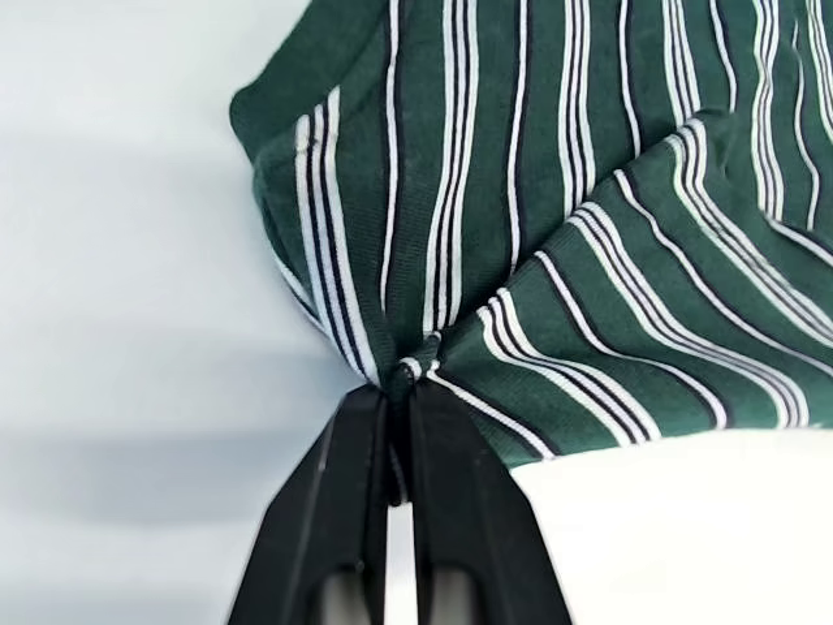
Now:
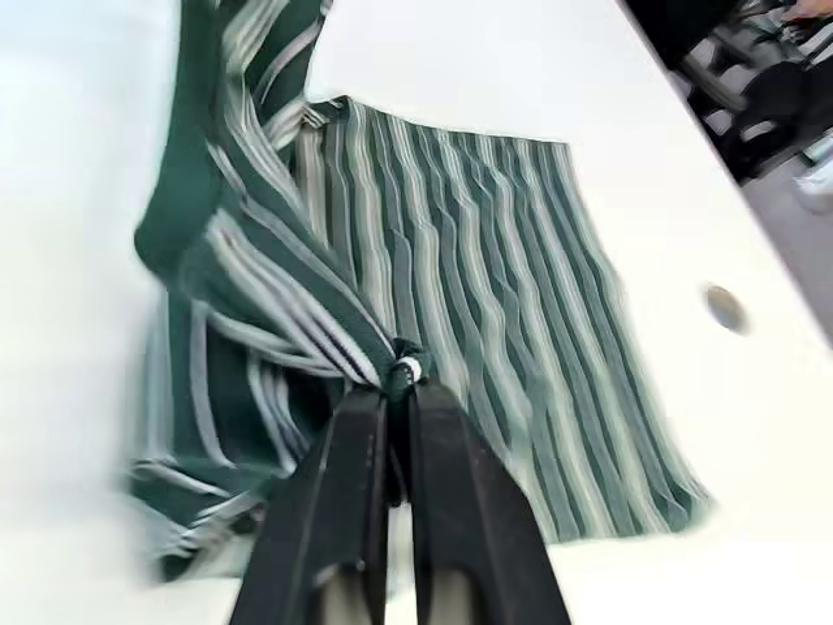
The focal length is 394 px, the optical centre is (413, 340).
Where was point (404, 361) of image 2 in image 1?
on the gripper
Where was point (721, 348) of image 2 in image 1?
out of view
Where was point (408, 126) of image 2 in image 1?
out of view
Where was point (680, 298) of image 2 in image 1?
out of view
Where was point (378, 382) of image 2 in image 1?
on the gripper
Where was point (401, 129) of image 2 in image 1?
out of view
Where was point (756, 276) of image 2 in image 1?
out of view
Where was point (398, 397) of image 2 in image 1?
on the gripper
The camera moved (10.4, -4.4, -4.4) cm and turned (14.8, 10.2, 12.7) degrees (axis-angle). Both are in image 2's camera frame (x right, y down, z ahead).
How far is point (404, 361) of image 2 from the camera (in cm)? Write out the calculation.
Match in image 1: it moves with the camera, so can't triangulate
Depth ≈ 9.2 cm
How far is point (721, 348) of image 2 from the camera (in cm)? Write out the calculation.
Match in image 1: out of view, so can't triangulate
Depth ≈ 30.9 cm
